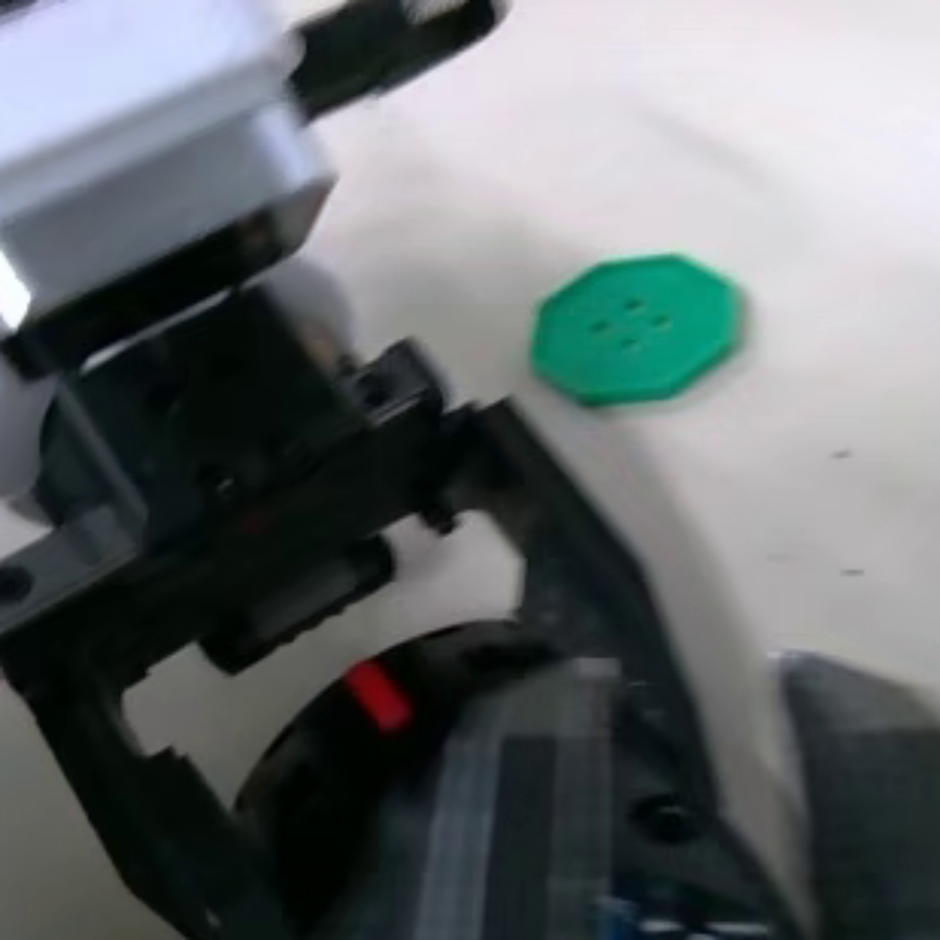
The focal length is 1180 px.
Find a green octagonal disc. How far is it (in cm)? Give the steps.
Position in the image: (638, 325)
Endpoints: (536, 338), (738, 321)
Size in pixels = √((738 − 536)² + (338 − 321)²) = 203 px
True size ≈ 4.4 cm
Distance from the camera = focal length × true size ÷ size in pixels = 1180 × 4.4 ÷ 203 = 25.6 cm
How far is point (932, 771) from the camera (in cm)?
7.5
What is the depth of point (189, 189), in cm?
12.0
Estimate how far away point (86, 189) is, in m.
0.115
